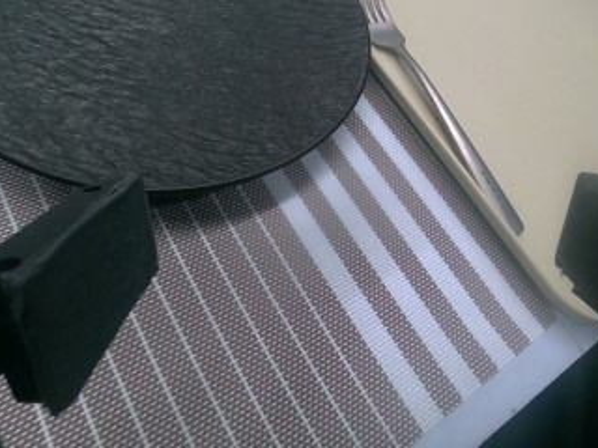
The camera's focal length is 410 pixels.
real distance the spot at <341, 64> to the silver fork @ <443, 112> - 6 cm
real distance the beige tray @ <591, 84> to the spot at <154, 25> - 28 cm
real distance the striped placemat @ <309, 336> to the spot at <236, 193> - 7 cm
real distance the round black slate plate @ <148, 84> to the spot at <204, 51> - 4 cm
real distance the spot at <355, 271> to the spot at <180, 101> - 12 cm
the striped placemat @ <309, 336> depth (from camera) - 17 cm
